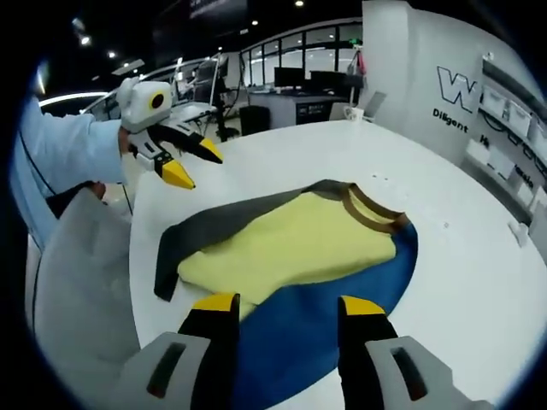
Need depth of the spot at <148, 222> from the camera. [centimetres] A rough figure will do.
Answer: 31 centimetres
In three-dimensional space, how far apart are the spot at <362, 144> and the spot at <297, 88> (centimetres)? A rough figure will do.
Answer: 256 centimetres
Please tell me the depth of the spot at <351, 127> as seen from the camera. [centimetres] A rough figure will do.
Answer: 78 centimetres
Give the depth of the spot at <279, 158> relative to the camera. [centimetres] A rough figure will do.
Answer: 49 centimetres
